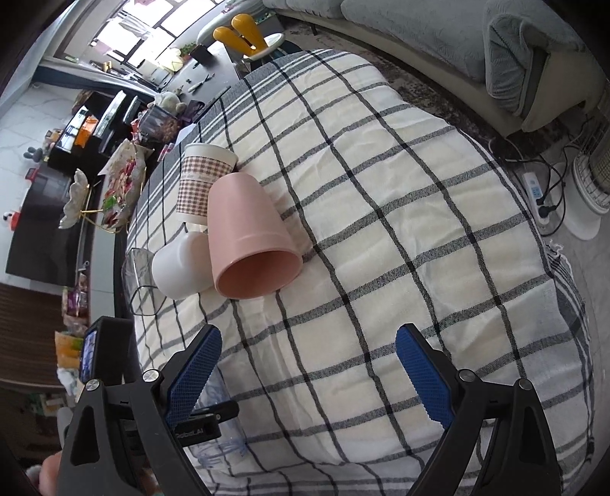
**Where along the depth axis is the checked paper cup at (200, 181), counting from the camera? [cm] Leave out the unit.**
23.0

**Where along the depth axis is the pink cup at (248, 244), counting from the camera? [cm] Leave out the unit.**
15.5

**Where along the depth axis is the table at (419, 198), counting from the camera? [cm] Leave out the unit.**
17.0

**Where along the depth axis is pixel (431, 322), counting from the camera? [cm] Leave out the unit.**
15.1

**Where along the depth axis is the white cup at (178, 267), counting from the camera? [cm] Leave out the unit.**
20.7

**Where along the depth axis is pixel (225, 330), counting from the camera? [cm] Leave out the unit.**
23.5

